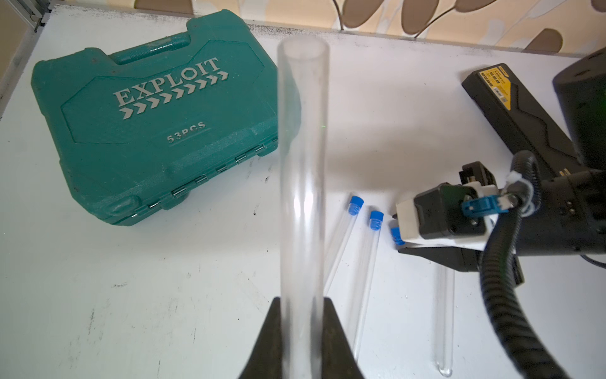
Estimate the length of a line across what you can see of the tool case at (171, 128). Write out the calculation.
Actual size ≈ 18.6 cm
Edge pixels: (141, 44), (194, 188)
Apparent size = sqrt((194 - 141)^2 + (188 - 44)^2) = 153 px
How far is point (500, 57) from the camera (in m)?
0.43
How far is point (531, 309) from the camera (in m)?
0.27
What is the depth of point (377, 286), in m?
0.25
